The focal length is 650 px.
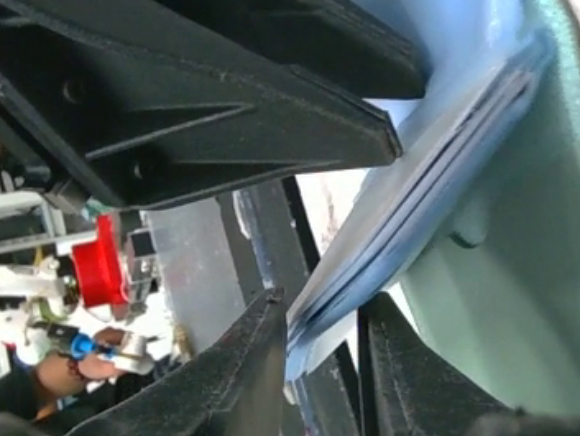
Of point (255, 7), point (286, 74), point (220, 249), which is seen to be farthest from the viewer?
point (220, 249)

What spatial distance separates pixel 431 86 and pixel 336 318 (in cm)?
6.4

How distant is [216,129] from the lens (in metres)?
0.164

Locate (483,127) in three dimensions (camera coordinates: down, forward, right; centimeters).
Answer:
(-1.9, 13.0, 4.0)

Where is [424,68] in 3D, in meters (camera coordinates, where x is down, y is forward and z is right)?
(-0.039, 0.167, 0.035)

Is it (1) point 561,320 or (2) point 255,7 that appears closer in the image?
(1) point 561,320

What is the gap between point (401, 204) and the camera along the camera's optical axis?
137 millimetres

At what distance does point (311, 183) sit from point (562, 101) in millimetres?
161

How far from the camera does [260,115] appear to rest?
15.5 cm

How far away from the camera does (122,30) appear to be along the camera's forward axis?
14.1 cm

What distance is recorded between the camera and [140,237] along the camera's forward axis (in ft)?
2.722

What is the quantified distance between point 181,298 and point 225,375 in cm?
61.3

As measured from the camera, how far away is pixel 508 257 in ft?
0.502

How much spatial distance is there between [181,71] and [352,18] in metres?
0.047

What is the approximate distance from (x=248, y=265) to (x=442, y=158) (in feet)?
0.905

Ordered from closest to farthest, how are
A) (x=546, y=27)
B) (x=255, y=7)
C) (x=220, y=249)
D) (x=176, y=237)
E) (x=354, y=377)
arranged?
(x=546, y=27) < (x=255, y=7) < (x=354, y=377) < (x=220, y=249) < (x=176, y=237)

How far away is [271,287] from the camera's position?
0.368 metres

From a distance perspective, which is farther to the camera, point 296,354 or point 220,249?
point 220,249

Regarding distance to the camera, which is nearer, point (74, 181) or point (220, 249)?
point (74, 181)

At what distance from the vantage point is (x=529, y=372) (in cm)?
15.5

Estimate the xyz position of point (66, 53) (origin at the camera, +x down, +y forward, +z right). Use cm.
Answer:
(-3.9, 15.8, -5.3)

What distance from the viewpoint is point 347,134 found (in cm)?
15.5

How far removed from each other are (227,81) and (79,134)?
0.045 m
